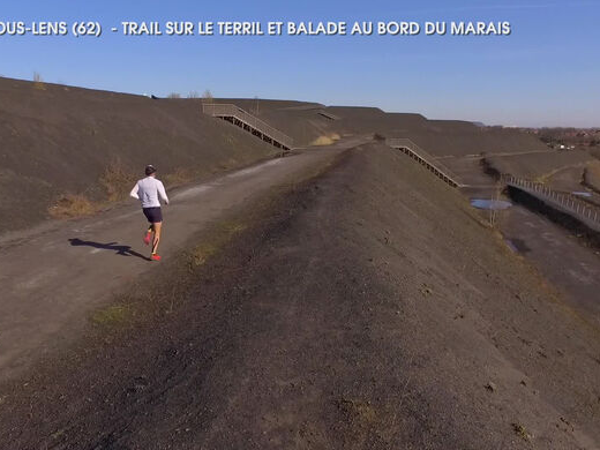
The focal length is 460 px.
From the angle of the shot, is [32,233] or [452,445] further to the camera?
[32,233]

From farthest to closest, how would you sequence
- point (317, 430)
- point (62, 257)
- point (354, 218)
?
point (354, 218) > point (62, 257) > point (317, 430)

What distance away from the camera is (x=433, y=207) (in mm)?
28402

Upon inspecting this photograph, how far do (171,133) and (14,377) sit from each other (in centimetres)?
2733

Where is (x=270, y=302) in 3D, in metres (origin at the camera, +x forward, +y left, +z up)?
(7.91, 0.51, -1.34)

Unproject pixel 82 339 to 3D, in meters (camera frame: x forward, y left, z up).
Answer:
(6.96, 3.38, -1.78)

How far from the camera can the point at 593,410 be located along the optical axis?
8.74m

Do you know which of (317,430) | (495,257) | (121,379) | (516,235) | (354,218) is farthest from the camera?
(516,235)

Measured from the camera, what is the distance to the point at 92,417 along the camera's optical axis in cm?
503

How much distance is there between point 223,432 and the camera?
4533 mm

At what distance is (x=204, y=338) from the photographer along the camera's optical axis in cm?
680

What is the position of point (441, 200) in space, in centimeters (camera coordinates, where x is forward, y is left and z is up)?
(3460, -1029, 182)

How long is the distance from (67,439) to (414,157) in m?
52.2

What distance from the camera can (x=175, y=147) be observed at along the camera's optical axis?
2913 cm

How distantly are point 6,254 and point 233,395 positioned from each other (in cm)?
826

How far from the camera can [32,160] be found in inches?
689

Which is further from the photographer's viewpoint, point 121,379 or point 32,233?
point 32,233

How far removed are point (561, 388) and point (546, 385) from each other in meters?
0.61

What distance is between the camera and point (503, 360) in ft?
28.2

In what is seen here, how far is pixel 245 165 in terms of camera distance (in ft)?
104

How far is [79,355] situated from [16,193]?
10836 millimetres

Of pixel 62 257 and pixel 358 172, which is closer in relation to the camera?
pixel 62 257

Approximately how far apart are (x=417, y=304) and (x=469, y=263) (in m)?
10.1
